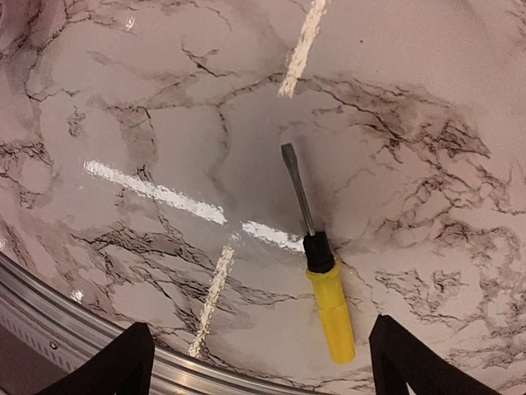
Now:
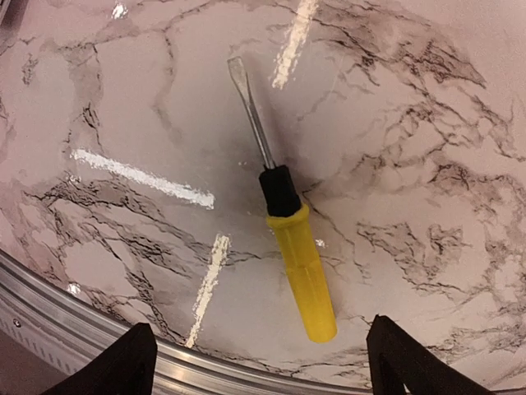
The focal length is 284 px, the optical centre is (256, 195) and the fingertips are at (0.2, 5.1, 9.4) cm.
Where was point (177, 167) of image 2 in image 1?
[229, 226]
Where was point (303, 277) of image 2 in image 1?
[332, 316]
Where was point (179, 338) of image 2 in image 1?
[218, 361]
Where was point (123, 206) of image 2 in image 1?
[177, 256]
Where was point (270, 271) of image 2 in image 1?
[303, 309]
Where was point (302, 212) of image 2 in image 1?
[335, 270]
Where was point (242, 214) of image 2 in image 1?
[284, 265]
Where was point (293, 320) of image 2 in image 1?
[320, 346]
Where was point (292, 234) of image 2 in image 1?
[326, 285]
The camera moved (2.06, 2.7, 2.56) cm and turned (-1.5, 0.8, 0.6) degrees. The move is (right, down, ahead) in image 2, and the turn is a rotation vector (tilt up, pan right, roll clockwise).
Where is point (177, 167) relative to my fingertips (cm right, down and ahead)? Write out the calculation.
Same point in image 1: (229, 226)
Lens distortion: small
Without the rotation = (229, 226) rotated by (1.5, -0.8, -0.6) degrees = (225, 219)
Parallax in y = 219 - 167 = 52 px
Pixels from centre = 219 - 195 = 24 px
Depth = (focal length * move down - pixels from centre * move ahead) / parallax = (284 * 2.7 - 24 * 2.56) / 52 = (766.8 - 61.44) / 52 = 705.36 / 52 = 13.6 cm
Right of the camera = (x - centre x) * depth / focal length = (177 - 256) * 13.6 / 284 = -3.8 cm
Down from the camera = (y - centre y) * depth / focal length = (167 - 195) * 13.6 / 284 = -1.3 cm
From the fingertips = (right, down, depth) - fingertips = (-3.8, -1.3, 13.6) - (0.2, 5.1, 9.4) = (-4.0, -6.4, 4.2) cm
Is that point where the fingertips would close? no
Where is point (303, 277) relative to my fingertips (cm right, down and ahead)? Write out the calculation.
Same point in image 1: (332, 316)
Lens distortion: too large to triangulate
Estimated depth ~ 12.3 cm
Right of the camera ~ 2.1 cm
Down from the camera ~ 3.7 cm
From the fingertips = (right, down, depth) - fingertips = (2.1, 3.7, 12.3) - (0.2, 5.1, 9.4) = (1.9, -1.4, 2.9) cm
Is that point where the fingertips would close? no
